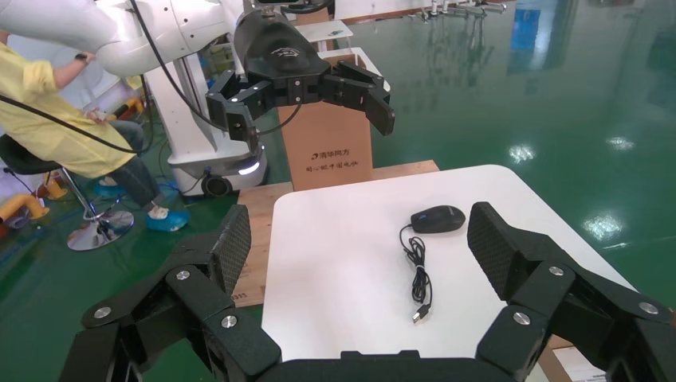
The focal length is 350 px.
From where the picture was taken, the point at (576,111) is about 8.2 feet away.
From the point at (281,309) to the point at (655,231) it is 6.1 feet.
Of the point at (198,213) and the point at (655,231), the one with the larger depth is the point at (198,213).
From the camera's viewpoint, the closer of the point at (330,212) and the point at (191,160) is the point at (330,212).
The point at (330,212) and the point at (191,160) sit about 4.9 feet from each other.
